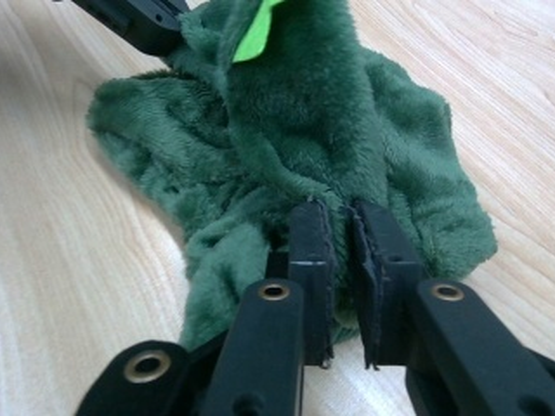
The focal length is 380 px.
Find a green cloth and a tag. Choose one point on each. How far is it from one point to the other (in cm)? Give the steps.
Green cloth: at (240, 139), depth ≈ 11.9 cm
Tag: at (252, 44), depth ≈ 10.7 cm
Gap across the image ≈ 2.6 cm
Depth gap = 11.9 - 10.7 = 1.2 cm
Distance = √(gap across the image² + depth gap²) = √(2.6² + 1.2²) = 2.9 cm
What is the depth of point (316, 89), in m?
0.109
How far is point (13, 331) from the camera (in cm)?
13.4
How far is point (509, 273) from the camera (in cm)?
16.4
